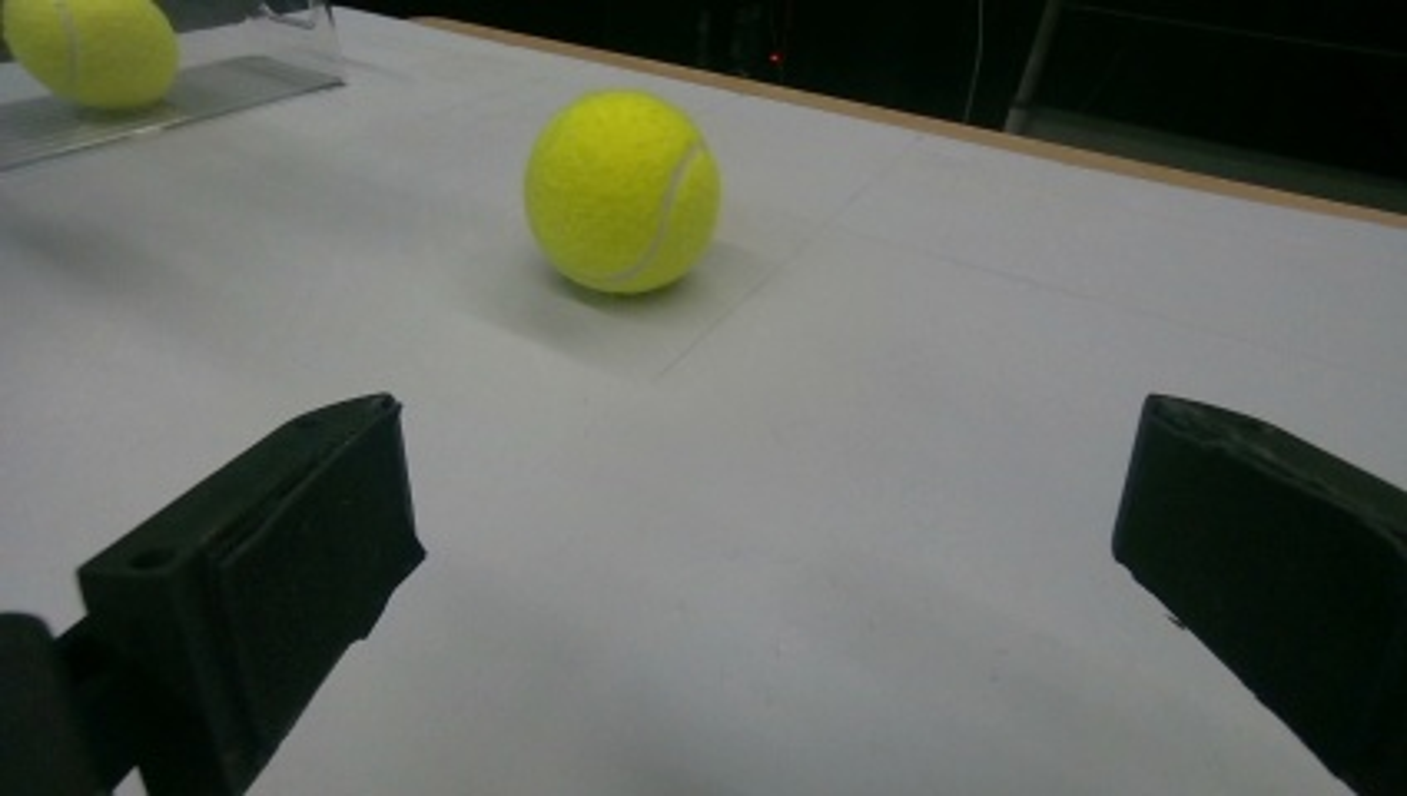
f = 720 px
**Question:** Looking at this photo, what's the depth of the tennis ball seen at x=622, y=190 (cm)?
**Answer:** I'd estimate 21.4 centimeters.

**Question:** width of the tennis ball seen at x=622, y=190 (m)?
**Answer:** The tennis ball seen at x=622, y=190: about 0.061 meters.

